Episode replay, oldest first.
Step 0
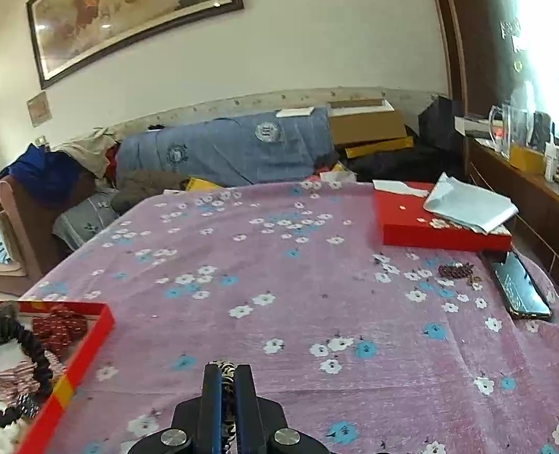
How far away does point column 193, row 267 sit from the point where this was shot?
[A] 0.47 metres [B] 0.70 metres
[A]

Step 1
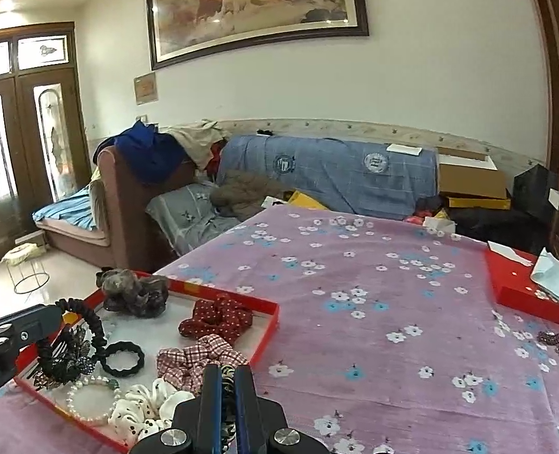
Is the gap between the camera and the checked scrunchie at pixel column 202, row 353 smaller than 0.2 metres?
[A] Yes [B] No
[B]

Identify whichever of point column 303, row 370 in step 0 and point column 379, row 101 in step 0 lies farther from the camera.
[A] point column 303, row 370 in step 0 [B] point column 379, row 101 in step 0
[B]

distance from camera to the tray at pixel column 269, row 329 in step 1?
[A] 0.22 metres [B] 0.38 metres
[B]

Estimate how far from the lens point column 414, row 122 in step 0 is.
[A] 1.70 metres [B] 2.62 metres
[A]

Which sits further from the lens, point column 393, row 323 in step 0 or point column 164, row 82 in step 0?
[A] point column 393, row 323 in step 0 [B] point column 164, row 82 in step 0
[B]

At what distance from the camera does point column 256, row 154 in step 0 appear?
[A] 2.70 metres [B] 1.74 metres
[B]

